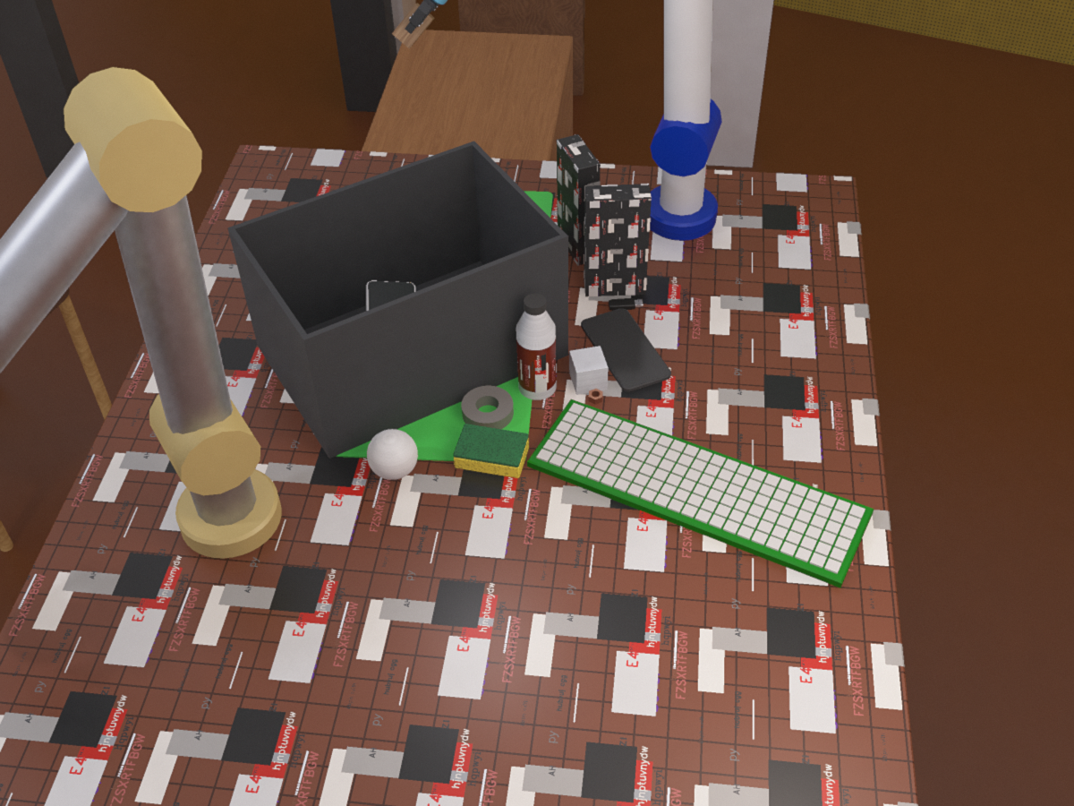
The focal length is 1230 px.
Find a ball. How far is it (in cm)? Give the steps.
Location: (392, 454)
Opposite edges: (367, 454), (417, 454)
Span in pixels = 417 - 367 = 50 px
Actual span ≈ 6.5 cm
Distance from the camera = focal length * actual span / span in pixels = 1230 * 6.5 / 50 = 159.9 cm
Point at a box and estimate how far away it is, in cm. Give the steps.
Location: (573, 190)
Opposite edges: (578, 135), (578, 265)
Span in pixels = 265 - 135 = 130 px
Actual span ≈ 20.1 cm
Distance from the camera = focal length * actual span / span in pixels = 1230 * 20.1 / 130 = 190.2 cm
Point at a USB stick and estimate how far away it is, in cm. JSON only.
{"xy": [625, 304], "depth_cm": 185.6}
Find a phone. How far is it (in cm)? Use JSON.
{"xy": [626, 349], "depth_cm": 178.9}
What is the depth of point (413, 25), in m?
1.86
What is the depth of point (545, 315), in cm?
164.4
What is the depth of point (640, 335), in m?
1.81
